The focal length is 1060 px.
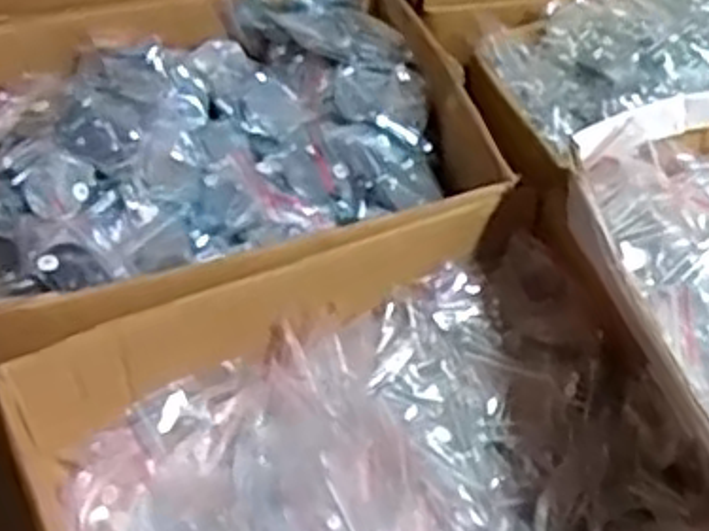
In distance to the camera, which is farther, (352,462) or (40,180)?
(40,180)

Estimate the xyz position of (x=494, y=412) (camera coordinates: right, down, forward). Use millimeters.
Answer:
(76, 80, 573)

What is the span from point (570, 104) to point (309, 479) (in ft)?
0.928

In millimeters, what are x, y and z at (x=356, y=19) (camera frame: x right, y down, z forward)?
(2, -166, 722)

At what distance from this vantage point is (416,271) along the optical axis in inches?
23.74

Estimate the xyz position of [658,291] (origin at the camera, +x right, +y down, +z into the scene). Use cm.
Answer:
(14.4, 1.3, 49.2)

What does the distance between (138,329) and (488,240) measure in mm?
207

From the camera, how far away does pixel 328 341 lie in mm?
586

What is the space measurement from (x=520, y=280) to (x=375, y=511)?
0.573ft

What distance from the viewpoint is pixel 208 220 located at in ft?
2.222

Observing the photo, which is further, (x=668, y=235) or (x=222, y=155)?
(x=222, y=155)

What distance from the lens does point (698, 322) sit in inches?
19.09

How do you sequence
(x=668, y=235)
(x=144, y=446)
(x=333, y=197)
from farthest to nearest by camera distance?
(x=333, y=197) > (x=144, y=446) > (x=668, y=235)

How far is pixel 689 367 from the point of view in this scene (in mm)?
481

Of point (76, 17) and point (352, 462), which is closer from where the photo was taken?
point (352, 462)

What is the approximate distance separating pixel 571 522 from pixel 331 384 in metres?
0.146

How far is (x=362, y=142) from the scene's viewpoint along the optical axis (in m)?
0.699

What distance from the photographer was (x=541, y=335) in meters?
0.583

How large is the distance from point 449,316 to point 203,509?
0.169m

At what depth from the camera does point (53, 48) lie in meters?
0.734

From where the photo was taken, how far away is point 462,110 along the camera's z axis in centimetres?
68.2

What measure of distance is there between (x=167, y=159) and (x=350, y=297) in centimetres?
15.4

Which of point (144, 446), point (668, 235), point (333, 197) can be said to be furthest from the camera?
point (333, 197)
